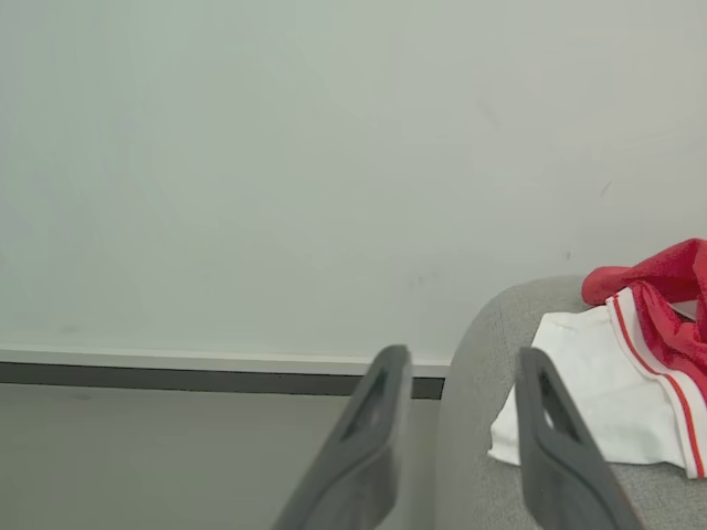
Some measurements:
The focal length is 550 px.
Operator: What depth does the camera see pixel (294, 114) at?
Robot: Estimated at 68 centimetres.
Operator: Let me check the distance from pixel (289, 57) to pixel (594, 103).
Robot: That's roughly 35 centimetres.
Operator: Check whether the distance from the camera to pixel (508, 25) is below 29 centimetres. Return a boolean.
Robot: false
